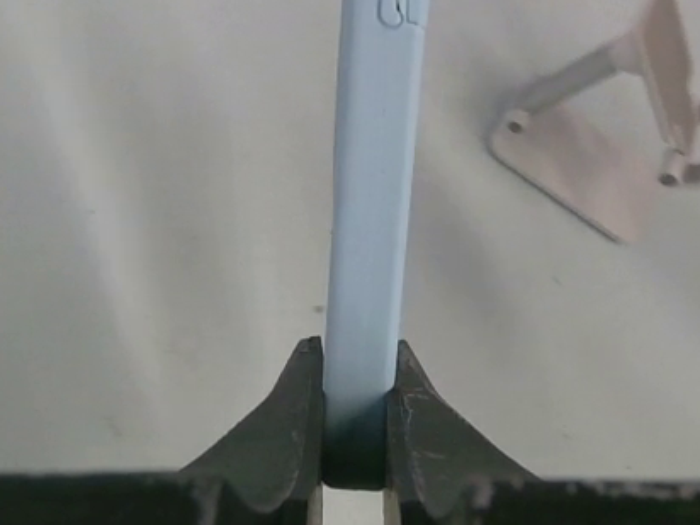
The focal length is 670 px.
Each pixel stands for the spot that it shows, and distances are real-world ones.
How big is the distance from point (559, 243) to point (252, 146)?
186 mm

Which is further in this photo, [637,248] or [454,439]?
[637,248]

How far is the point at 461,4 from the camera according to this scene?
1.424 feet

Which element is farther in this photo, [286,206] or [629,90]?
[629,90]

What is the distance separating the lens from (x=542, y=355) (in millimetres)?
356

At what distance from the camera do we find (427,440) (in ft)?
0.28

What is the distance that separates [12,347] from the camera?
27.1 cm

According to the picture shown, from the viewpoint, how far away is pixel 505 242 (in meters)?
0.38

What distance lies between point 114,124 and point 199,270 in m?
0.08

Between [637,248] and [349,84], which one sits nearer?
[349,84]

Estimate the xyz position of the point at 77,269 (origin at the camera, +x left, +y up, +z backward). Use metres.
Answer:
(0.119, -0.003, -0.291)

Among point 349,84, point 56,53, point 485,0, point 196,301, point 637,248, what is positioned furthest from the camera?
point 485,0

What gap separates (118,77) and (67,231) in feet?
0.28

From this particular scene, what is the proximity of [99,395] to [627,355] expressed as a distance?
0.28m

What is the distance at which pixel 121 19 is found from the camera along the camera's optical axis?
1.126 ft

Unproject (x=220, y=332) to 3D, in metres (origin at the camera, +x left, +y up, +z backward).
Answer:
(0.059, -0.031, -0.302)

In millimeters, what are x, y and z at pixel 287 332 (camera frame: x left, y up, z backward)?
(29, -33, -313)

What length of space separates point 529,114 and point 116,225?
0.24 metres

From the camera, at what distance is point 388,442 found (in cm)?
10.0

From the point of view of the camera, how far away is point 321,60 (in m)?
0.38

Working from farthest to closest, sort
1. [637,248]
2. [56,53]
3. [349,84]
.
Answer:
[637,248]
[56,53]
[349,84]

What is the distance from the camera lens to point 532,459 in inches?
13.07

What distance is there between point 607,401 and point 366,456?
29.0 centimetres
